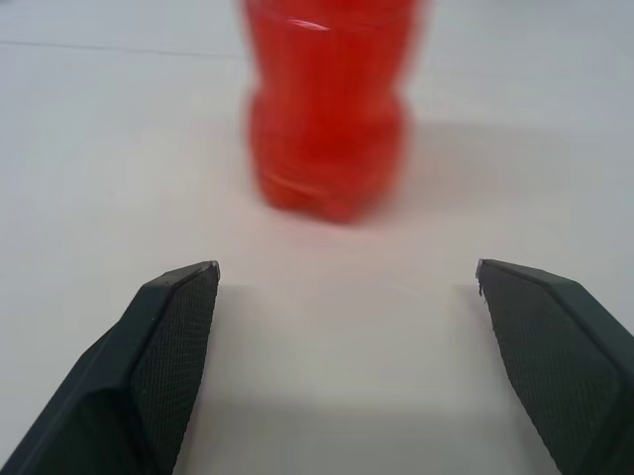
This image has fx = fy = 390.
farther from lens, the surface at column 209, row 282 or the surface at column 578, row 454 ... The surface at column 209, row 282
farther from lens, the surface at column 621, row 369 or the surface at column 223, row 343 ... The surface at column 223, row 343
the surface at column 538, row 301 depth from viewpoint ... 75mm
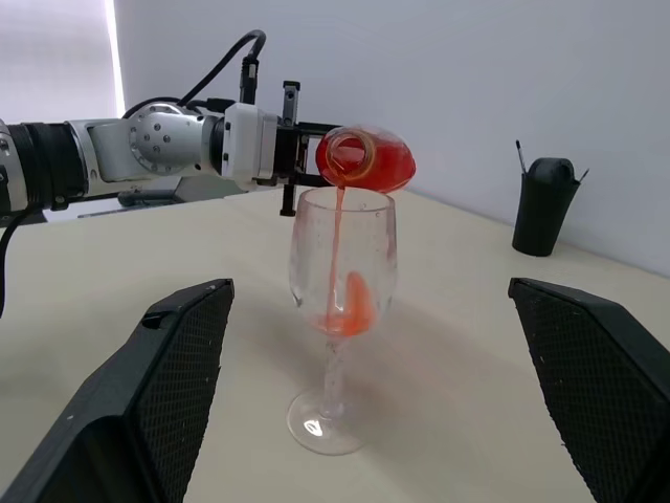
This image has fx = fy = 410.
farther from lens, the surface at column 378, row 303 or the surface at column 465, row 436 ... The surface at column 465, row 436
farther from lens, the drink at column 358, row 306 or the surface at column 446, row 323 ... The surface at column 446, row 323
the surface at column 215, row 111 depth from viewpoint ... 324mm
